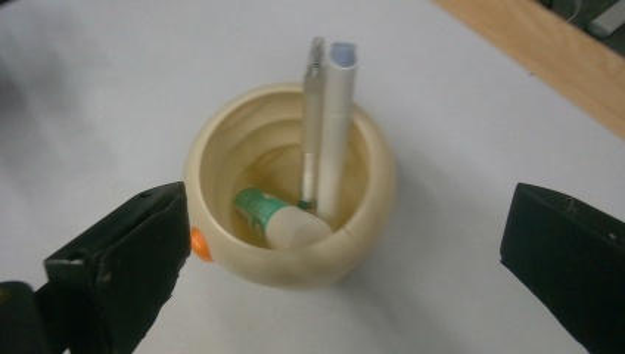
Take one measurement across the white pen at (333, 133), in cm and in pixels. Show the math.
True size: about 1.2 cm
Endpoints: (322, 133), (349, 134)
Size in pixels = sqrt((349 - 322)^2 + (134 - 133)^2) = 27 px
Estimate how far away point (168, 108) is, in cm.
27.6
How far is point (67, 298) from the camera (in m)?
0.055
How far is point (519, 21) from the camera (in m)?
0.319
